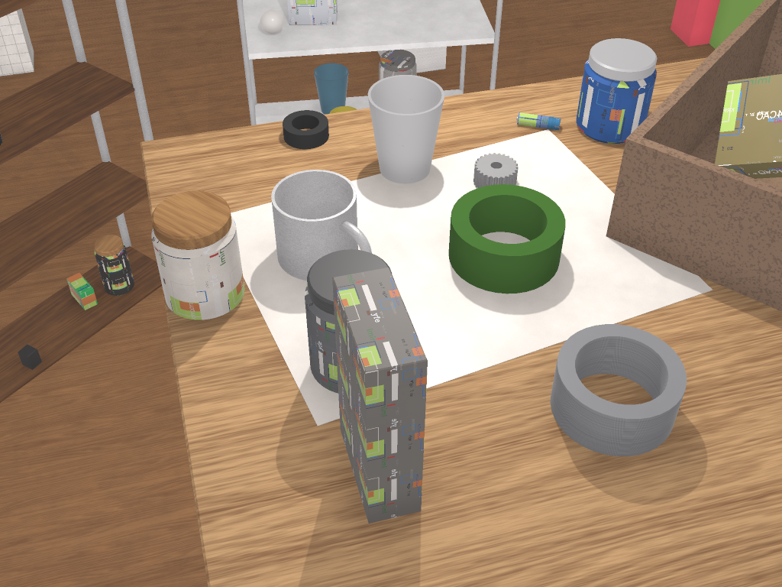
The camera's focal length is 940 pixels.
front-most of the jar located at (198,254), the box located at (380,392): the box
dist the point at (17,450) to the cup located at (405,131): 132.5 cm
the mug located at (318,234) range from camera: 88.0 cm
